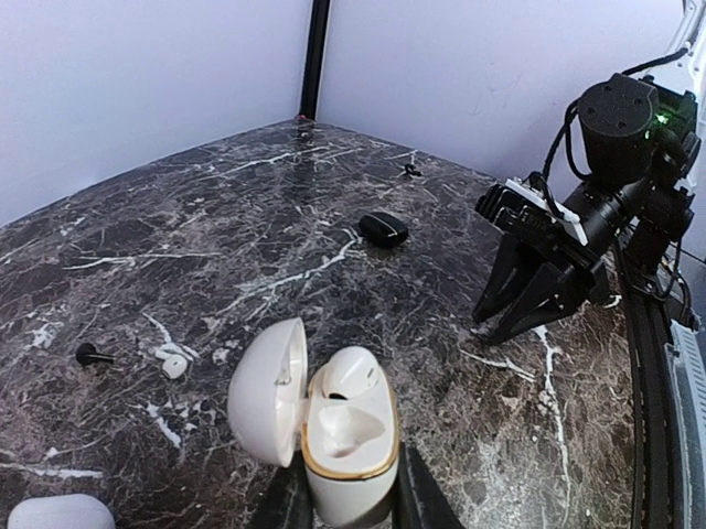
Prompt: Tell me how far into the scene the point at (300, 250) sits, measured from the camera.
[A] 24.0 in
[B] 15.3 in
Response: [B] 15.3 in

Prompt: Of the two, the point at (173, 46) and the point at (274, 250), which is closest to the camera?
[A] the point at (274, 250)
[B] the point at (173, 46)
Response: [A] the point at (274, 250)

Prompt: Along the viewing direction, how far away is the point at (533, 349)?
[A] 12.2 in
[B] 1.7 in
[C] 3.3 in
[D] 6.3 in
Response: [A] 12.2 in

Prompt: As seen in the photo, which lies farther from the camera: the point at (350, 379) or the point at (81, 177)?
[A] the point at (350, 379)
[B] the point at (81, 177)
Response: [B] the point at (81, 177)

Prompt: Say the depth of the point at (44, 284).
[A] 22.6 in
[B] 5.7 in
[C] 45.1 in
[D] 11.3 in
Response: [D] 11.3 in

